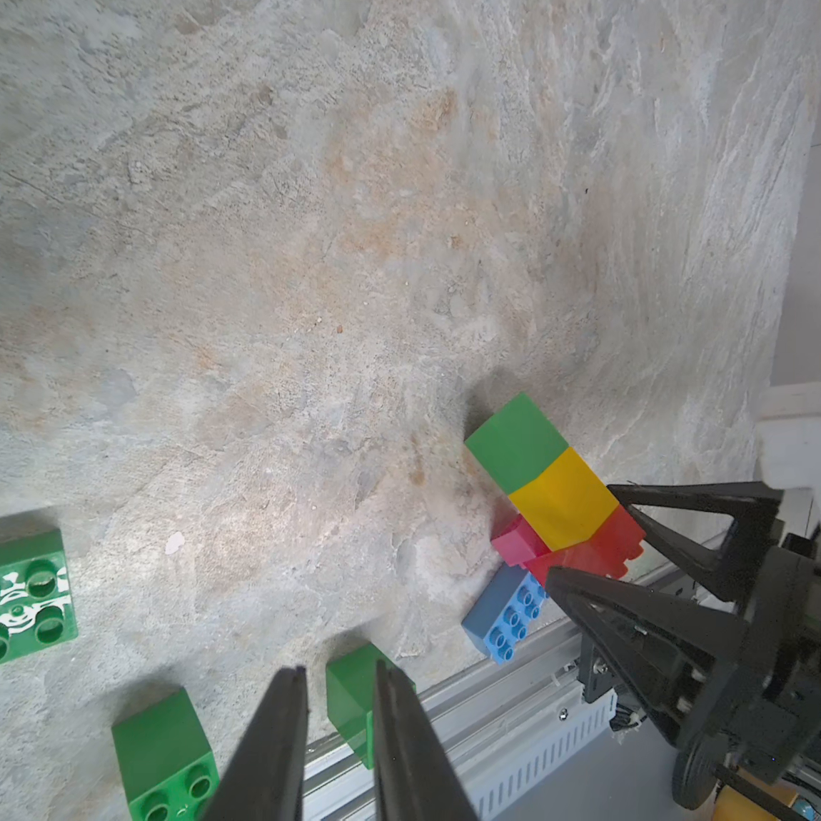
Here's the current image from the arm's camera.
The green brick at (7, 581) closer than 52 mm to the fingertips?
No
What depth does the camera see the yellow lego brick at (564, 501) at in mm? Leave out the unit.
254
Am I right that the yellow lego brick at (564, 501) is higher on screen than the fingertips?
Yes
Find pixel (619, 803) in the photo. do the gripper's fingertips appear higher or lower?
Higher
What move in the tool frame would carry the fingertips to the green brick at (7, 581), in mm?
108 left; 27 down; 54 forward
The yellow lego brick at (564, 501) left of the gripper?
No
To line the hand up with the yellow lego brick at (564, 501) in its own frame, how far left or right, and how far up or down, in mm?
118 right; 65 down
